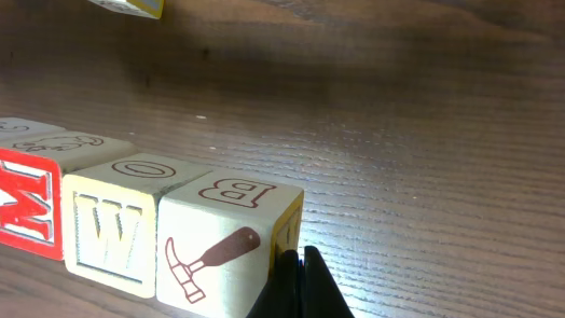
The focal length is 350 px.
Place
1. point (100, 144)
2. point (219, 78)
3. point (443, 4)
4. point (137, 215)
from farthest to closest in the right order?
point (219, 78)
point (443, 4)
point (100, 144)
point (137, 215)

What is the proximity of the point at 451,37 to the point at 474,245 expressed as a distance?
0.098m

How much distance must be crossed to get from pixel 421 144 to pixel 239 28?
10.8cm

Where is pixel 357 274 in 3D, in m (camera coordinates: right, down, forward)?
(0.038, 0.059, 0.178)

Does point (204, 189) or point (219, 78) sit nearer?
point (204, 189)

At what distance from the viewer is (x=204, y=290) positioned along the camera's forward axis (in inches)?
3.49

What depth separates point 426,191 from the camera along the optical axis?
6.56 inches

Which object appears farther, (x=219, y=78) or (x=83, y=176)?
(x=219, y=78)

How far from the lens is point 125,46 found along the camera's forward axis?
196 millimetres

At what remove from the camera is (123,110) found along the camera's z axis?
0.200 meters

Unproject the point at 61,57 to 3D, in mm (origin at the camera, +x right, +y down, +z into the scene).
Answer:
(-130, -60, 205)

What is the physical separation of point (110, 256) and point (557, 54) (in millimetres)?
190

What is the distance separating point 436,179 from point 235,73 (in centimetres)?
11.3

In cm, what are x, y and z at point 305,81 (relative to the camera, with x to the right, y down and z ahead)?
(1.2, -3.9, 17.5)

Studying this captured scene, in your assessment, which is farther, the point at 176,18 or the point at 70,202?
the point at 176,18

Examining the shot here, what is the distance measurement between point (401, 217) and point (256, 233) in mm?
110

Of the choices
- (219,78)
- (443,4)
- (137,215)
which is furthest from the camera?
(219,78)

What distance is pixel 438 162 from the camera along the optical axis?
0.539ft

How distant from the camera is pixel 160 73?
0.192 meters

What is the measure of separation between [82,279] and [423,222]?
20.2 cm

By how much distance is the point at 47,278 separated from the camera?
22.4 centimetres

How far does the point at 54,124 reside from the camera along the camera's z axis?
0.691 ft

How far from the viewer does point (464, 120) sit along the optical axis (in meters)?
0.160
